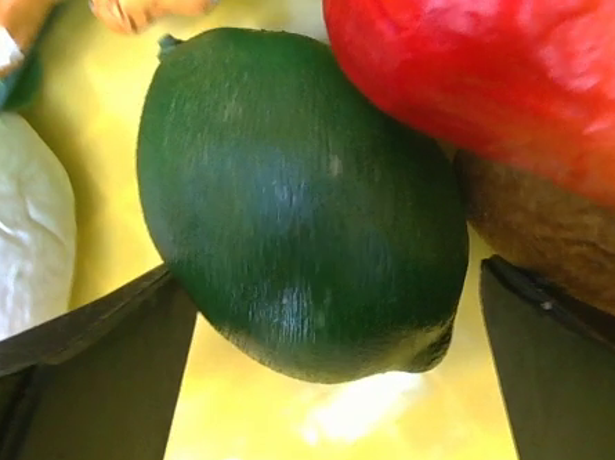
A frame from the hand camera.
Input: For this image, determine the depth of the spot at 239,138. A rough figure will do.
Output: It's about 4 inches away.
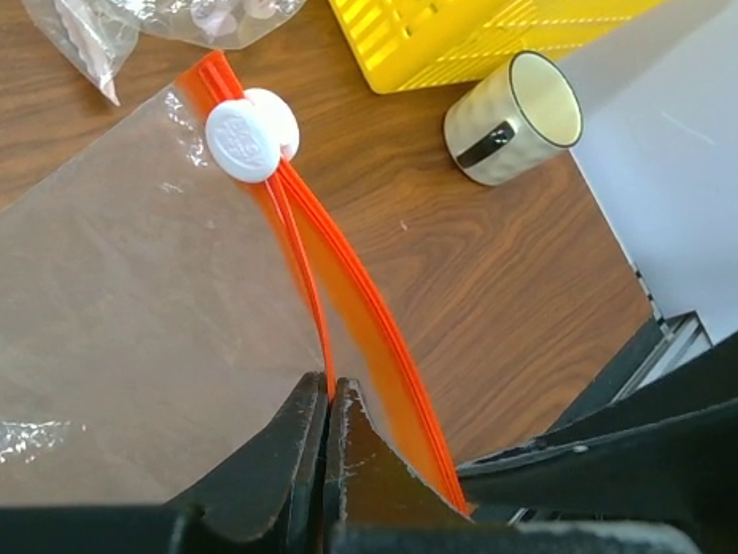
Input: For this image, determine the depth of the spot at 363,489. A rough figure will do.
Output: It's about 3 inches away.
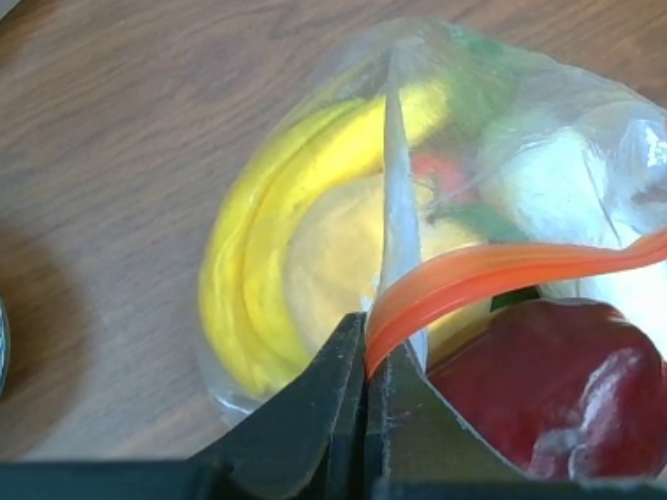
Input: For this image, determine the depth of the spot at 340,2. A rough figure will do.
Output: It's about 14 inches away.
